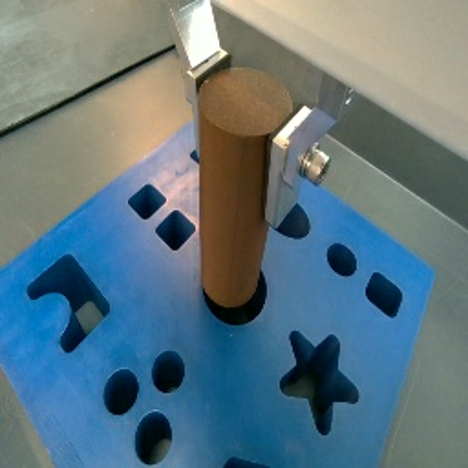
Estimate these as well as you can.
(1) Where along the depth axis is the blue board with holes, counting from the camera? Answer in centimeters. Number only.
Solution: 17
